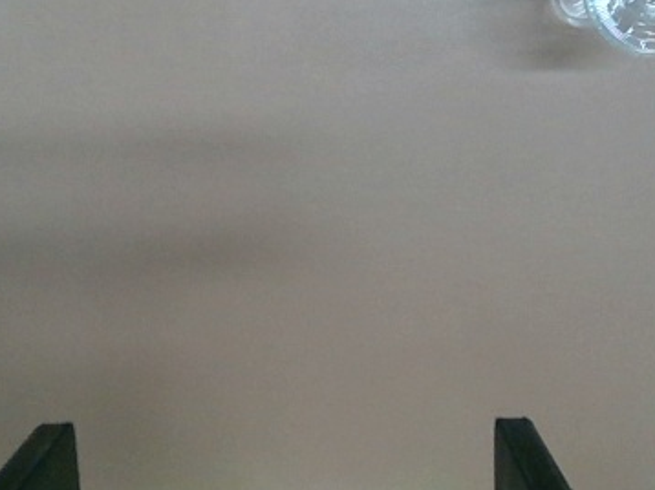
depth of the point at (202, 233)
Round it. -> Approximately 26 inches.
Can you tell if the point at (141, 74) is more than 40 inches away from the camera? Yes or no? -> No
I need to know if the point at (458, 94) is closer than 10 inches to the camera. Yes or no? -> No
